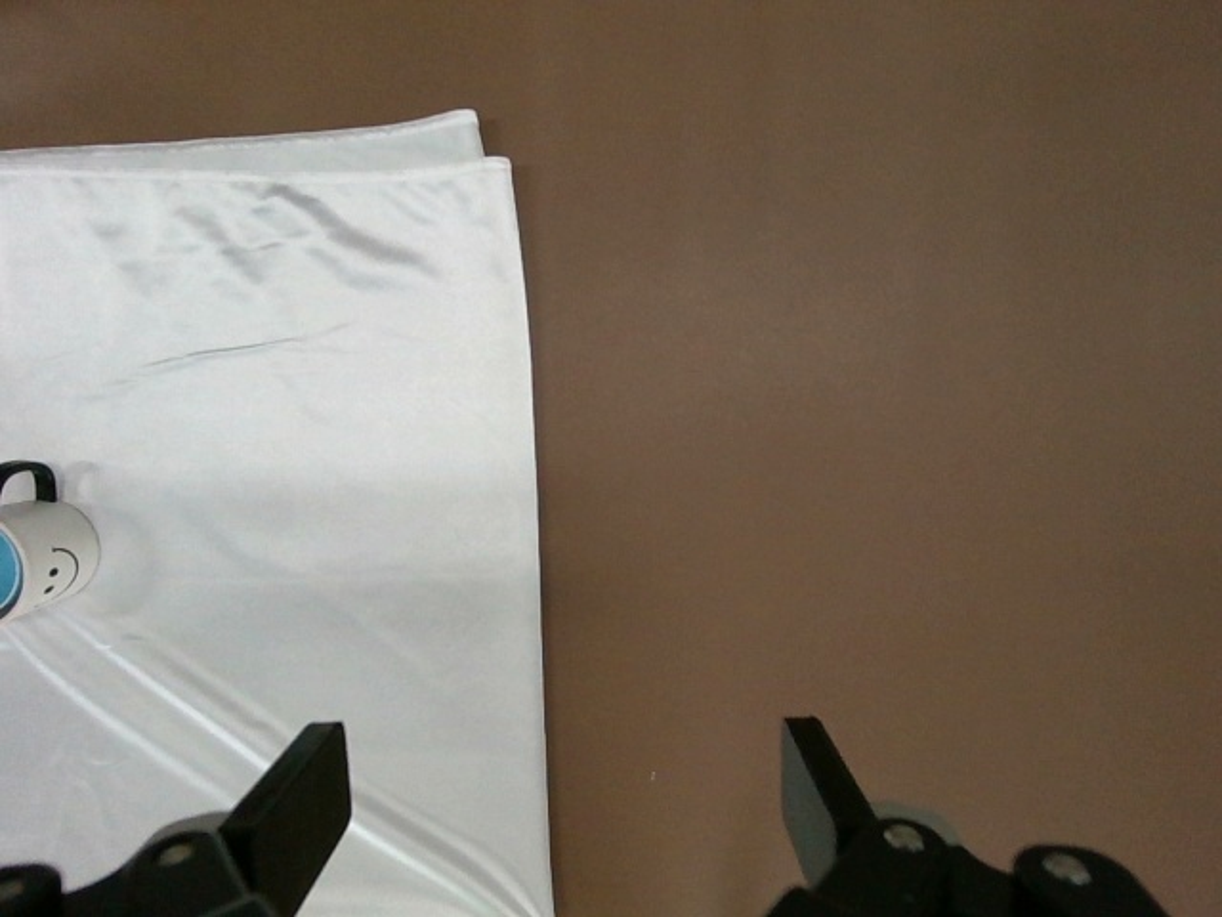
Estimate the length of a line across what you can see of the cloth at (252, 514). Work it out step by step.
Actual size ≈ 38.4 cm
Endpoints: (88, 514), (535, 514)
Size in the image = 535 - 88 = 447 px
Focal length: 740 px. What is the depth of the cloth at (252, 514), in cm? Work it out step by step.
Distance = focal length · actual size / size in the image = 740 · 38.4 / 447 = 63.6 cm
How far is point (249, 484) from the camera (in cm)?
62.4
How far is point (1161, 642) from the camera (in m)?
0.631
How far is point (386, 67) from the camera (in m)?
0.589
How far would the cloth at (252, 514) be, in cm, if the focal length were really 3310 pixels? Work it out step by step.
Distance = focal length · actual size / size in the image = 3310 · 38.4 / 447 = 284.3 cm
